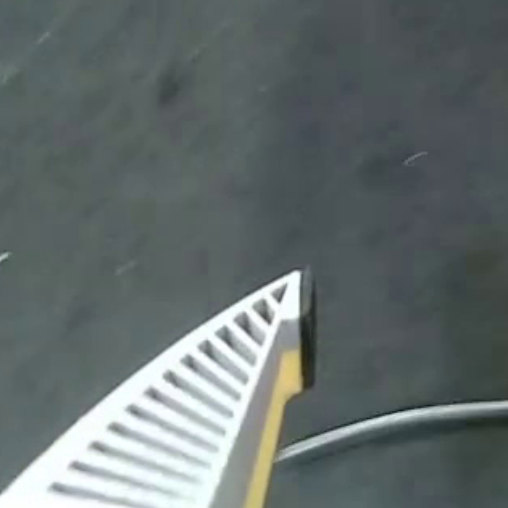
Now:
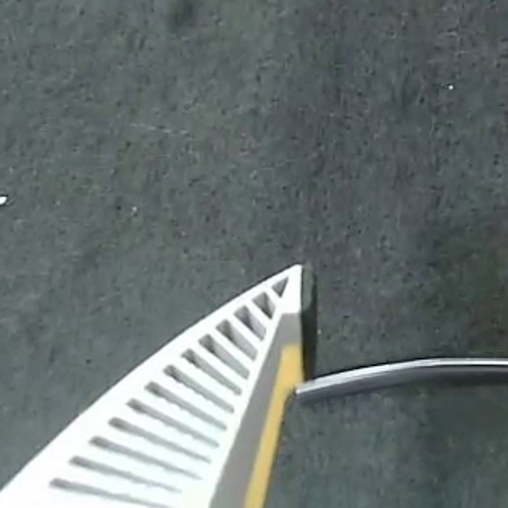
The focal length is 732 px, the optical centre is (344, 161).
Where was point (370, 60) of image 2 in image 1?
[361, 123]
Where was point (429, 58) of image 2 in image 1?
[413, 121]
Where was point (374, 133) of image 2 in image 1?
[365, 189]
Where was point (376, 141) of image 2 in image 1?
[366, 196]
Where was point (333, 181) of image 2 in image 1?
[326, 233]
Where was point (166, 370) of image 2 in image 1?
on the gripper
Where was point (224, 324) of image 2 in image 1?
on the gripper
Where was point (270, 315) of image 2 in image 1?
on the gripper
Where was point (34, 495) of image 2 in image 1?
on the gripper
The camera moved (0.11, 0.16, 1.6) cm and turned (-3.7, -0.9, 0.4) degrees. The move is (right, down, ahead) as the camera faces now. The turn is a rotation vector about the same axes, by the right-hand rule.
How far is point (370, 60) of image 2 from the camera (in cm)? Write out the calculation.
Match in image 1: (361, 123)
Lens distortion: small
With the camera's turn undone = (361, 123) rotated by (3.7, 0.9, -0.4) degrees = (372, 75)
Shift in y = 75 - 60 = 15 px
Pixels from centre = 75 - 161 = -86 px
Depth = (focal length · move down - pixels from centre · move ahead) / shift = (732 · 0.16 - (-86) · 1.6) / 15 = (117.12 - (-137.6)) / 15 = 254.72 / 15 = 17.0 cm
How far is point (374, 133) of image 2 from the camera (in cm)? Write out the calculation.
Match in image 1: (365, 189)
Lens distortion: small
With the camera's turn undone = (365, 189) rotated by (3.7, 0.9, -0.4) degrees = (377, 142)
Shift in y = 142 - 133 = 9 px, too small to triangulate
Depth by eye ≈ 16.0 cm
